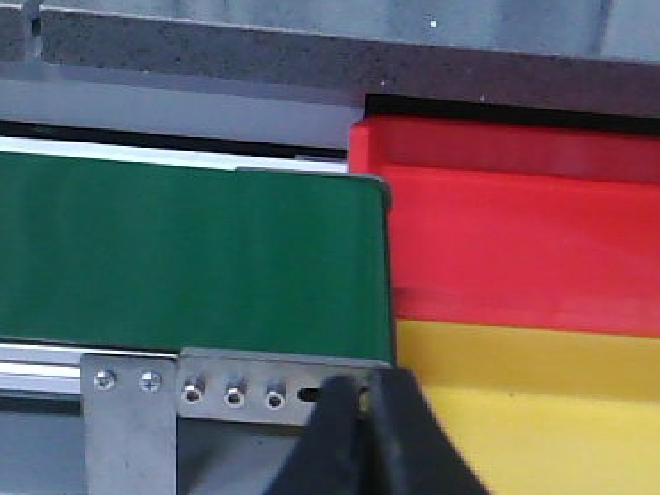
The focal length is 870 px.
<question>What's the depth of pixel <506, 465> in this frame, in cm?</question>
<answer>Roughly 36.7 centimetres from the viewpoint.</answer>
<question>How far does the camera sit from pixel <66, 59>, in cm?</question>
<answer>59.0 centimetres, roughly.</answer>
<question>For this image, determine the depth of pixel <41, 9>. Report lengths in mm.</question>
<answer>It's about 575 millimetres away.</answer>
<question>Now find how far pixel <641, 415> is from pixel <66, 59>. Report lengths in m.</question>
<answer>0.422 metres or so.</answer>
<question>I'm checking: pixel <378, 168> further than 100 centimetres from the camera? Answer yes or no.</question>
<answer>No.</answer>
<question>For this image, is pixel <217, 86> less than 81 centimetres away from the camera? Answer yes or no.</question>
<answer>Yes.</answer>
